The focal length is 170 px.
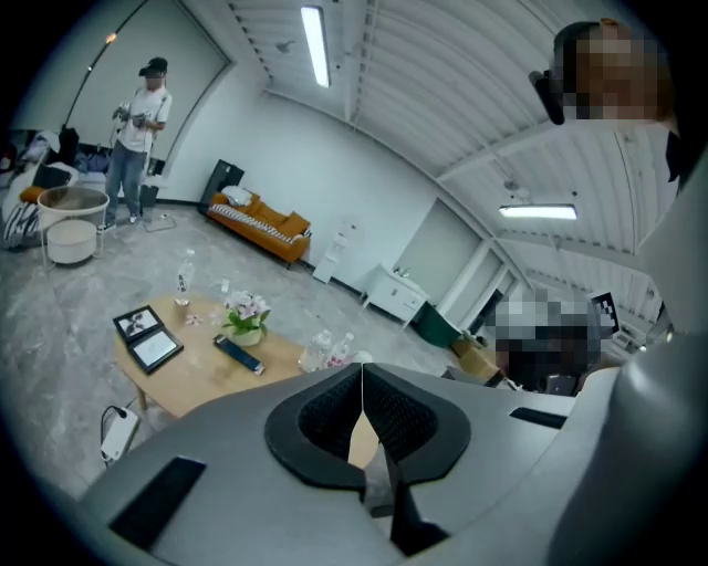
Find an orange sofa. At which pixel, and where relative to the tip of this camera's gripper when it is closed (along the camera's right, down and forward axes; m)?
(260, 222), offset (-1.603, -1.019, 2.325)

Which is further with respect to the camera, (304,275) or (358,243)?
(358,243)

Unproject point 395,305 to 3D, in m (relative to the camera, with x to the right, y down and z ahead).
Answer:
(0.669, 0.433, 2.971)

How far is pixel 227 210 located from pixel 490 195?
435.5 cm

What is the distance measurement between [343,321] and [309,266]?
1.476 m

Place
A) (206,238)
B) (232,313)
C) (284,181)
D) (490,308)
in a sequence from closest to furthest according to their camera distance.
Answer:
(232,313) < (206,238) < (284,181) < (490,308)

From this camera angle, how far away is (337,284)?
3.245 meters

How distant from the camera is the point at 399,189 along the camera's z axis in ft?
9.309

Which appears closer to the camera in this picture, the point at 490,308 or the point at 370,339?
the point at 370,339

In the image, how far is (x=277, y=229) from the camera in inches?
101.46

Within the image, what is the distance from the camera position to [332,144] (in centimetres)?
249.5

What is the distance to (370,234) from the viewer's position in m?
3.038

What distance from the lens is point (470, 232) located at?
3.269 meters

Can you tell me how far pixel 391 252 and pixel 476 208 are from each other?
202.9cm

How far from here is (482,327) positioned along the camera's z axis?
4065mm

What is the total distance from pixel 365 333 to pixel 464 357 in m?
2.431

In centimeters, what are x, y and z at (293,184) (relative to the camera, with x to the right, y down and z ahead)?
(-115.5, -175.2, 265.0)

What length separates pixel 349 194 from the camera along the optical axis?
279.6cm
